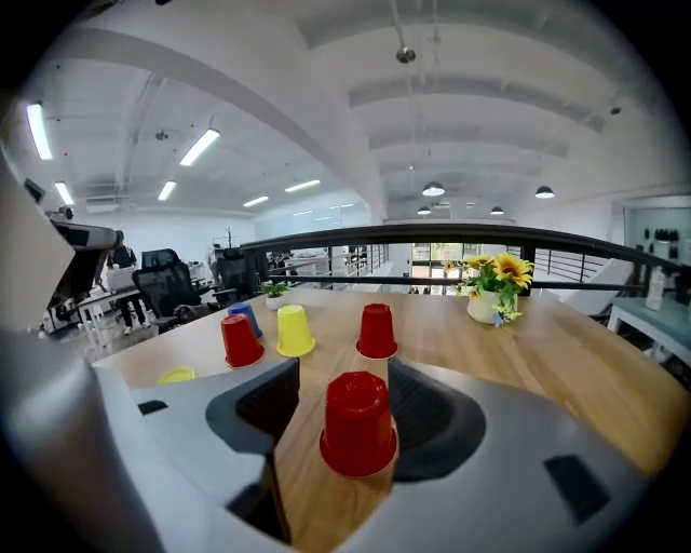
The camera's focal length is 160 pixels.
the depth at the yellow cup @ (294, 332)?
27.1cm
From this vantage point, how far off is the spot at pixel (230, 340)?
22.8cm
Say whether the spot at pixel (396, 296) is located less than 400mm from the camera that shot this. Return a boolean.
false
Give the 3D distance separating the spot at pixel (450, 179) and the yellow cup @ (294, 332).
657.4cm
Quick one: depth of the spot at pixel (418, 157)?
361.6cm
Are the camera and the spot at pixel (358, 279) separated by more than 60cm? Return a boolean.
true
